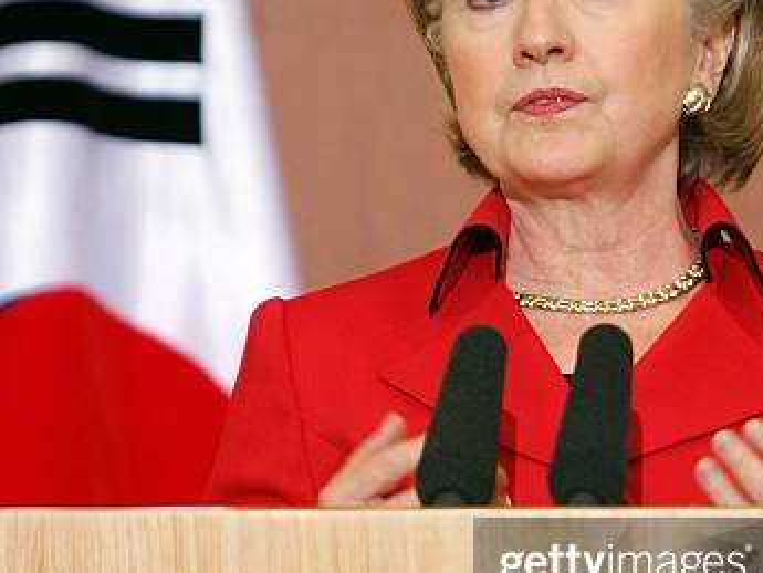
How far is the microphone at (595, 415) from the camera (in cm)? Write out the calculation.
Edge pixels: (598, 324), (587, 506)
Real size parallel to the image plane ≈ 9.2 cm
Apparent size = √((598 − 587)² + (506 − 324)²) = 182 px
Focal length ≈ 11420 px
Depth = focal length × real size ÷ apparent size = 11420 × 9.2 ÷ 182 = 577.3 cm
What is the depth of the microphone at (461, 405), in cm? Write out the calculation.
Edge pixels: (470, 327), (455, 507)
Real size parallel to the image plane ≈ 9.1 cm
Apparent size = √((470 − 455)² + (507 − 327)²) = 181 px
Depth = focal length × real size ÷ apparent size = 11420 × 9.1 ÷ 181 = 574.2 cm
